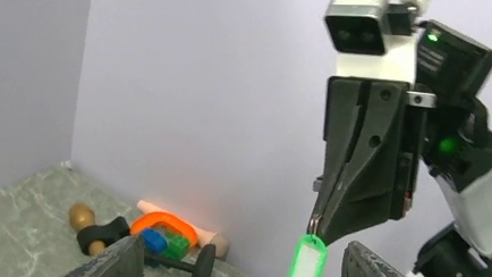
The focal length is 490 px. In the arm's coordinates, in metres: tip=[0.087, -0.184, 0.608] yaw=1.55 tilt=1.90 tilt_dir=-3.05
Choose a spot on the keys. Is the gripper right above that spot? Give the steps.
Keys: at (307, 270)
Where the gripper would land: below the picture
Error right in the picture: about 0.069 m
Error up in the picture: about 0.126 m
Picture right, in the arm's axes = (cos(yaw), sin(yaw)) = (cos(1.55), sin(1.55)) = (0.021, 1.000)
Picture up, in the arm's axes = (-sin(yaw), cos(yaw)) = (-1.000, 0.021)
Move = error right * picture right + error up * picture up = 0.069 * (0.021, 1.000) + 0.126 * (-1.000, 0.021) = (-0.125, 0.072) m
New position = tip + move = (0.087, -0.184) + (-0.125, 0.072) = (-0.038, -0.112) m
Distance to move = sqrt((-0.125)^2 + 0.072^2) = 0.144 m
Lined up (within 0.02 m)? 0.144 >= 0.02, so no
